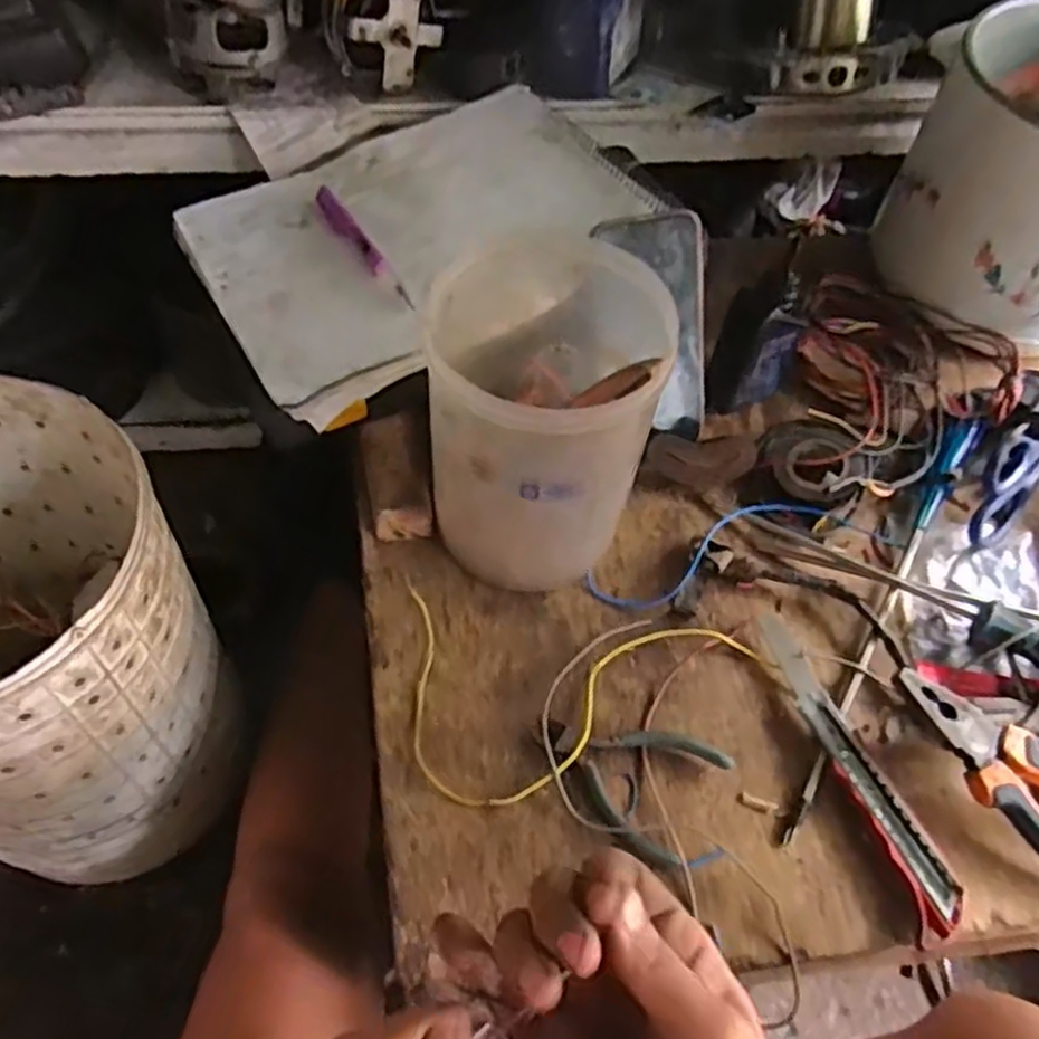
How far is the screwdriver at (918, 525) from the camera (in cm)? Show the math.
Edge pixels: (981, 413), (781, 842)
Actual span parallel to the image plane ≈ 31.3 cm
Span in the image = √((981 - 781)² + (842 - 413)²) = 473 px
Focal length ≈ 830 px
Depth = focal length · actual span / span in the image = 830 · 31.3 / 473 = 54.9 cm
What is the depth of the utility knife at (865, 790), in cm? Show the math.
Edge pixels: (770, 616), (955, 928)
Actual span parallel to the image plane ≈ 21.9 cm
Span in the image = √((955 - 770)² + (928 - 616)²) = 363 px
Depth = focal length · actual span / span in the image = 830 · 21.9 / 363 = 50.1 cm
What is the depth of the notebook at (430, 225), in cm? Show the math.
Edge pixels: (231, 336), (576, 124)
Actual span parallel to the image plane ≈ 29.1 cm
Span in the image = √((576 - 231)² + (336 - 124)²) = 405 px
Depth = focal length · actual span / span in the image = 830 · 29.1 / 405 = 59.6 cm
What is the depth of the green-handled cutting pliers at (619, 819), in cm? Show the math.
Edge pixels: (548, 756), (728, 757)
Actual span parallel to the image plane ≈ 10.7 cm
Span in the image = √((728 - 548)² + (757 - 756)²) = 180 px
Depth = focal length · actual span / span in the image = 830 · 10.7 / 180 = 49.3 cm
